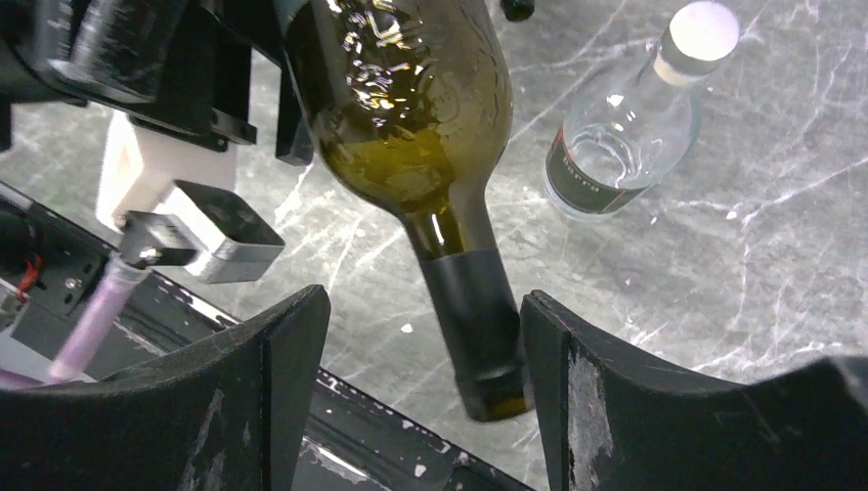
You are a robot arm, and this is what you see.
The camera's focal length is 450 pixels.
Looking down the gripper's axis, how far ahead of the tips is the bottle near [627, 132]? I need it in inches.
6.6 in.
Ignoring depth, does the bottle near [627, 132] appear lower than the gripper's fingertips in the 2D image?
No.
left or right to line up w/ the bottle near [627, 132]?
Right.
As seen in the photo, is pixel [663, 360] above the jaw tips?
No.
